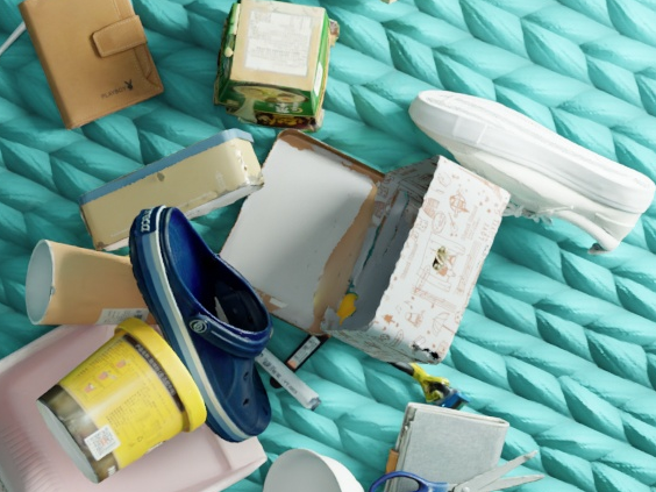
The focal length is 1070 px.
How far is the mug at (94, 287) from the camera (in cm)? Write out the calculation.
Edge pixels: (25, 300), (144, 300)
True size parallel to the image plane ≈ 11.1 cm
Size in the image = 144 − 25 = 119 px
Depth = focal length × true size ÷ size in the image = 1070 × 11.1 ÷ 119 = 99.8 cm
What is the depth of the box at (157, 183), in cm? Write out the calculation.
Edge pixels: (88, 230), (256, 155)
True size parallel to the image plane ≈ 17.5 cm
Size in the image = √((256 − 88)² + (230 − 155)²) = 184 px
Depth = focal length × true size ÷ size in the image = 1070 × 17.5 ÷ 184 = 101.8 cm
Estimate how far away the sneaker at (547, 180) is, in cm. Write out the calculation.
Edge pixels: (409, 106), (639, 221)
True size parallel to the image plane ≈ 24.9 cm
Size in the image = √((639 − 409)² + (221 − 106)²) = 257 px
Depth = focal length × true size ÷ size in the image = 1070 × 24.9 ÷ 257 = 103.7 cm
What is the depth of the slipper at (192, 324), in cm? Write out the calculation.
Edge pixels: (151, 207), (265, 429)
True size parallel to the image plane ≈ 22.8 cm
Size in the image = √((265 − 151)² + (429 − 207)²) = 250 px
Depth = focal length × true size ÷ size in the image = 1070 × 22.8 ÷ 250 = 97.6 cm
